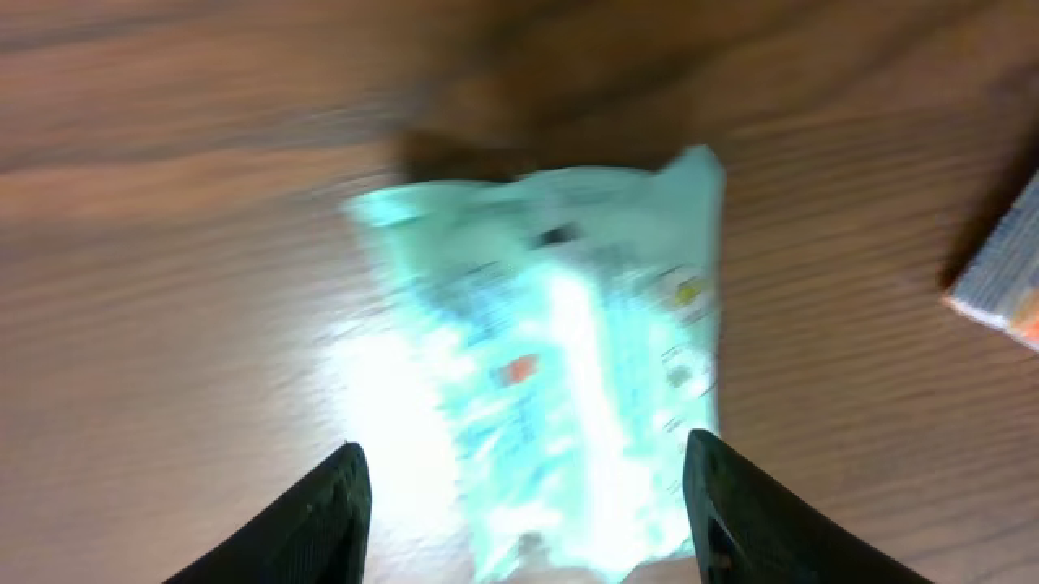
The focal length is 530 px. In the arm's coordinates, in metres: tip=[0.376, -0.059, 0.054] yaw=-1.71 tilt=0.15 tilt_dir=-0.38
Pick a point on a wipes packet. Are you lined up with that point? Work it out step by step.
Wipes packet: at (549, 278)
Spot straight below the gripper: (510, 393)
Gap right in the picture ≈ 0.008 m
Gap up in the picture ≈ 0.029 m
Picture right, in the arm's axes = (cos(yaw), sin(yaw)) = (cos(-1.71), sin(-1.71)) = (-0.139, -0.990)
Picture up, in the arm's axes = (-sin(yaw), cos(yaw)) = (0.990, -0.139)
Move = gap right · picture right + gap up · picture up = 0.008 · (-0.139, -0.990) + 0.029 · (0.990, -0.139) = (0.028, -0.012) m
Target = tip + move = (0.376, -0.059) + (0.028, -0.012) = (0.404, -0.071) m
Length of the move = √(0.028² + (-0.012)²) = 0.030 m
Lined up (within 0.02 m)? 0.030 ≥ 0.02, so no
